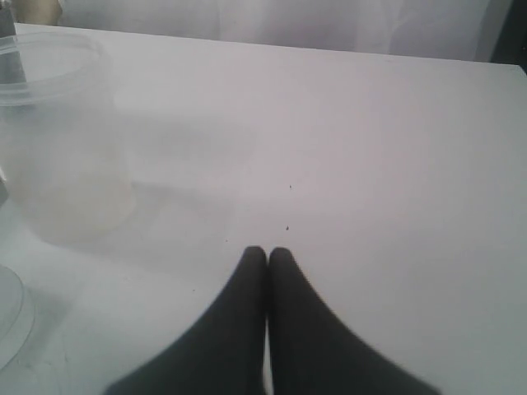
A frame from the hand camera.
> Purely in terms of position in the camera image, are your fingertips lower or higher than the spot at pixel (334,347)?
higher
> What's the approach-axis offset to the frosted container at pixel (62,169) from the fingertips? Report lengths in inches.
6.4
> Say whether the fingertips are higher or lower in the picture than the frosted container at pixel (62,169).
lower
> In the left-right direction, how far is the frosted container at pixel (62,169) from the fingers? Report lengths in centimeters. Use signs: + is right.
-13.4
